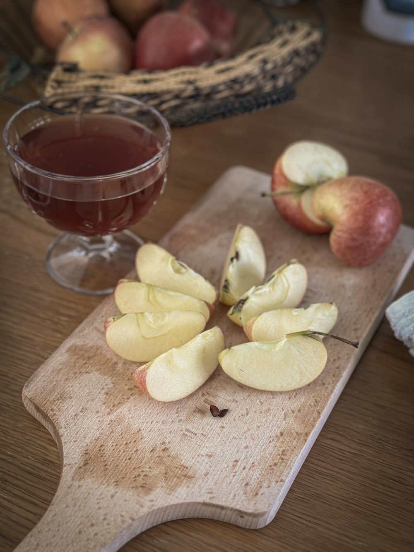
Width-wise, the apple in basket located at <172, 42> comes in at 6 cm.
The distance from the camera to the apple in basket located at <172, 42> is 75 cm.
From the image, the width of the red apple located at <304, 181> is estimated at 6 cm.
